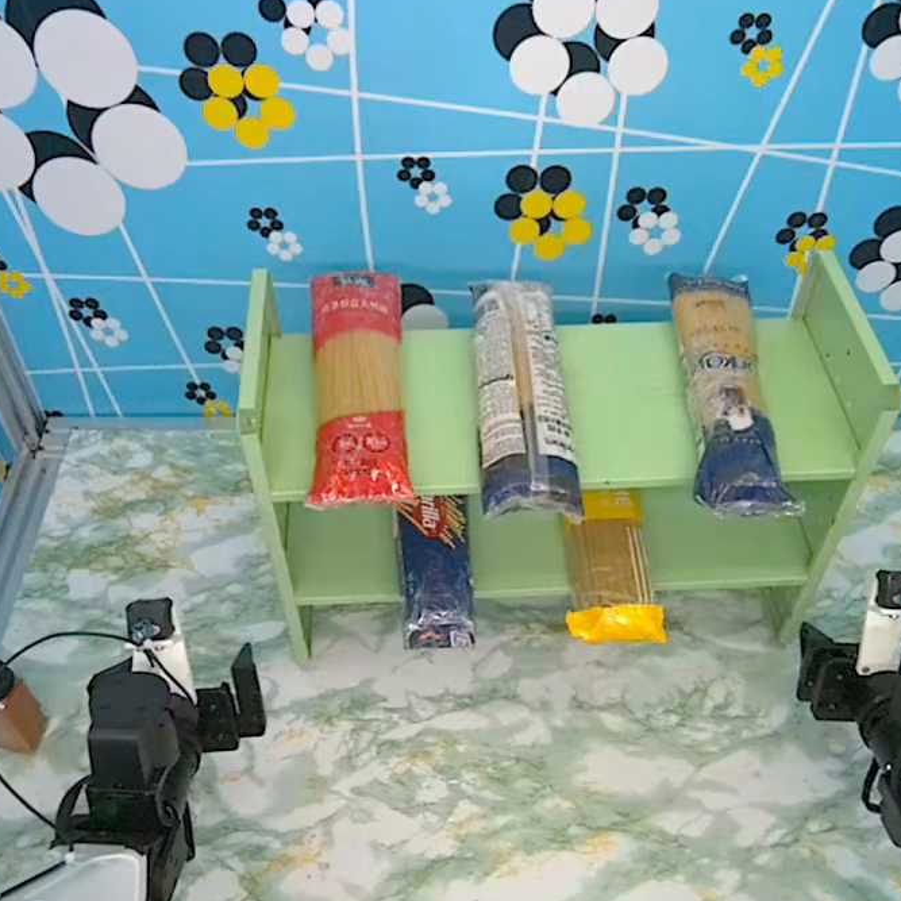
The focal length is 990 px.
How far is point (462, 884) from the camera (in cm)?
87.4
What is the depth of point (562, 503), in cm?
77.2
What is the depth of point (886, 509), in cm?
113.8
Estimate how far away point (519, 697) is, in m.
0.990
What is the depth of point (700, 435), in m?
0.811
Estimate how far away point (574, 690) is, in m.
0.993
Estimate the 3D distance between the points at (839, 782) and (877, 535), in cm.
31.1
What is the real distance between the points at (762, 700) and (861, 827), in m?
0.147
